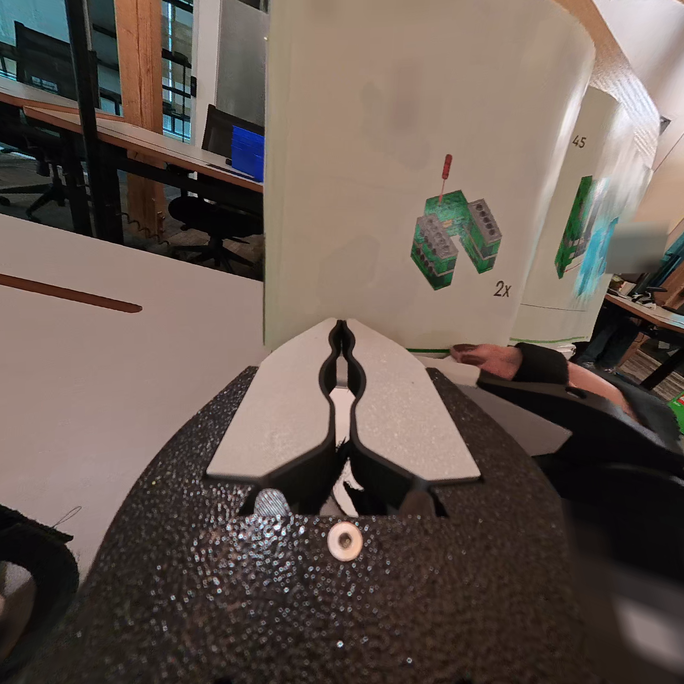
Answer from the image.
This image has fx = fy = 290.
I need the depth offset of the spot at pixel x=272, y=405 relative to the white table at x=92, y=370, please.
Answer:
about -16.1 cm
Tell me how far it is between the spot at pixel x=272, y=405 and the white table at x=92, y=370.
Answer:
about 24.9 cm
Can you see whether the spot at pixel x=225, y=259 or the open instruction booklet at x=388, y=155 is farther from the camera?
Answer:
the spot at pixel x=225, y=259
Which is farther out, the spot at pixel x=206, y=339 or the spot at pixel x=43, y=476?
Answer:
the spot at pixel x=206, y=339
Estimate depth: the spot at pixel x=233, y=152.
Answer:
about 151.6 cm
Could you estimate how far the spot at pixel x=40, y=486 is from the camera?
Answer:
about 16.6 cm
